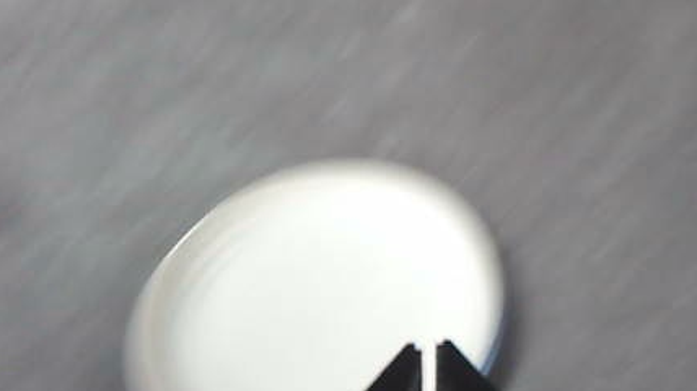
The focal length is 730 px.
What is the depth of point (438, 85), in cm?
59.6
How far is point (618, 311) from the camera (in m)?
0.43
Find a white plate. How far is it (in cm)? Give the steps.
Pixel: (331, 264)
Edge pixels: (126, 381), (495, 252)
Size in pixels = √((495 - 126)² + (381 - 252)²) = 391 px
Actual size ≈ 22.9 cm
Distance = focal length · actual size / size in pixels = 730 · 22.9 / 391 = 42.8 cm
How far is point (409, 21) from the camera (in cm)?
65.9
